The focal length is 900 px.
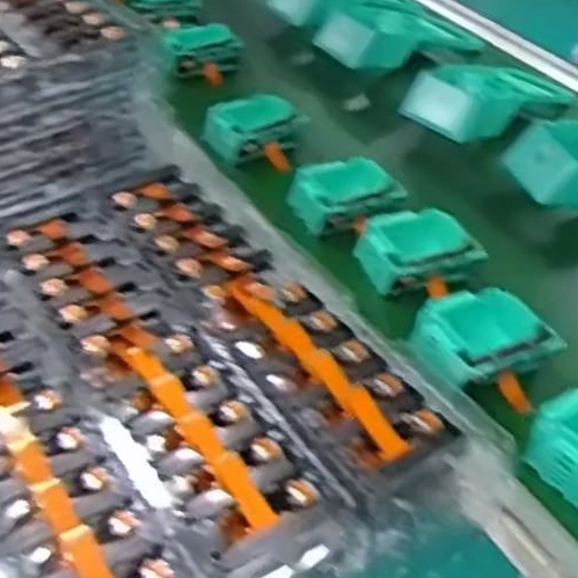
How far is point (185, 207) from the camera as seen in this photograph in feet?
2.18

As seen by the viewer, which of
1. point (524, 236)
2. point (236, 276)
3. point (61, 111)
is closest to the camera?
point (236, 276)

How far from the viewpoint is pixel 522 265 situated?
28.83 inches

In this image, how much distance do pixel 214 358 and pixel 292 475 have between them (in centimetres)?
9.9

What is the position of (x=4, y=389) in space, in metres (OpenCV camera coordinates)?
(-0.164, 0.058, 0.524)

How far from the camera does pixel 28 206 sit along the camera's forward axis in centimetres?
68.6

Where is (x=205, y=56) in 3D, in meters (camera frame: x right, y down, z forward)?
(-0.089, -0.249, 0.952)

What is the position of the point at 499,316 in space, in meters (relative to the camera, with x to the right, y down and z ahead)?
(0.143, 0.018, 0.610)

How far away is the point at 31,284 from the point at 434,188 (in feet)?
1.27

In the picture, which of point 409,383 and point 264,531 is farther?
point 409,383

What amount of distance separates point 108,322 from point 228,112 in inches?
13.33

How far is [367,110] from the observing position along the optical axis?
0.95 meters

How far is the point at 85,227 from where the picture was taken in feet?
2.10

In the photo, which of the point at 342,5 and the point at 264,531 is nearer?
the point at 264,531

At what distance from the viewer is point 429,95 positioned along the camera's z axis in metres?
0.86

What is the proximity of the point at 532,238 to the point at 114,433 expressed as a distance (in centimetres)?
42.5

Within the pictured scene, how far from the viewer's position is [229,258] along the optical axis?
2.003 feet

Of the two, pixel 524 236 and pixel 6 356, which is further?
pixel 524 236

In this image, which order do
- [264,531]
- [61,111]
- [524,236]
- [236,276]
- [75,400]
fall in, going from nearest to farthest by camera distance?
[264,531] < [75,400] < [236,276] < [61,111] < [524,236]

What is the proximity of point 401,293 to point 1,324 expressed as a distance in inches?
11.27

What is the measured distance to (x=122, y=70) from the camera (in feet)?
2.24

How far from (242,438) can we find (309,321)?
0.10 m

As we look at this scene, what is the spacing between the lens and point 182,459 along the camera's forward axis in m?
0.48
